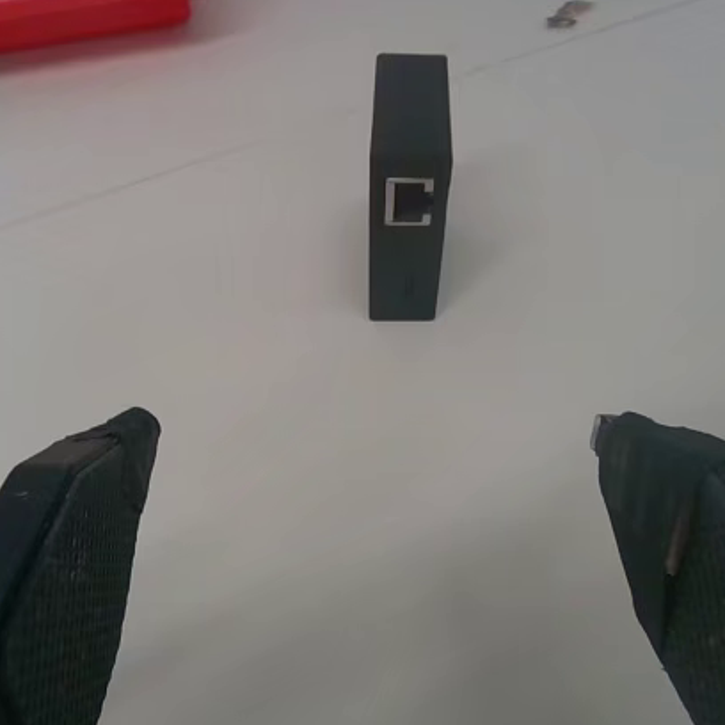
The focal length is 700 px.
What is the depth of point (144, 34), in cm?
33.5
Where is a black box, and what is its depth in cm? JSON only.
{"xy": [413, 160], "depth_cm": 17.0}
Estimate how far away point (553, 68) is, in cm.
28.6
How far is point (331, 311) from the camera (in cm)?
21.4
